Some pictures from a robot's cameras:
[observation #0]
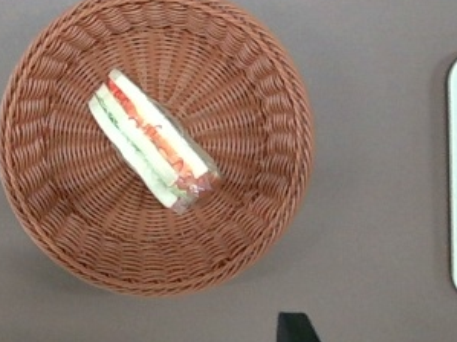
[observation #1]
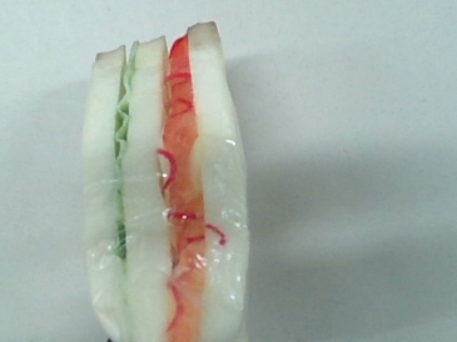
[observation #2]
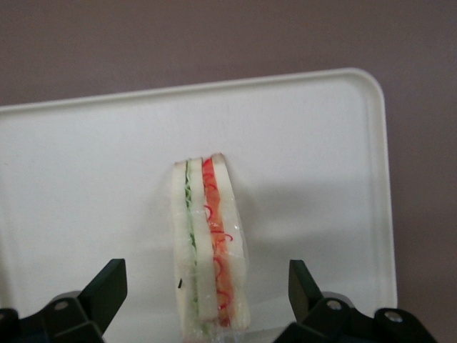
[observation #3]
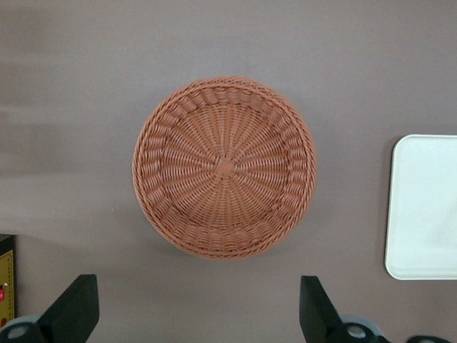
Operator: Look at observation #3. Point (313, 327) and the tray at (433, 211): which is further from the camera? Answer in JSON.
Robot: {"answer": "tray at (433, 211)"}
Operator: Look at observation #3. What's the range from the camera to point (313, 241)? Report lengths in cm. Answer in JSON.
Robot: {"answer_cm": 62.4}
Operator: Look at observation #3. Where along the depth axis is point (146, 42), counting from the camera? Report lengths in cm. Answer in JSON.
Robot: {"answer_cm": 57.4}
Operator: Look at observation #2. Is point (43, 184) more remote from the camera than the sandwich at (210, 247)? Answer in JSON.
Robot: {"answer": true}
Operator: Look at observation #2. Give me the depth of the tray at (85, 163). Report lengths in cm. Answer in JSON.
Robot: {"answer_cm": 25.4}
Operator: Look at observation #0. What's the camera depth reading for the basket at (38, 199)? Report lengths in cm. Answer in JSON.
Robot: {"answer_cm": 56.0}
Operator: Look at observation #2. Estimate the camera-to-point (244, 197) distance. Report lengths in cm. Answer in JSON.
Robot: {"answer_cm": 26.7}
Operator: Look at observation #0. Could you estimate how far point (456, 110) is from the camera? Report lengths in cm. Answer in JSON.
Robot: {"answer_cm": 62.8}
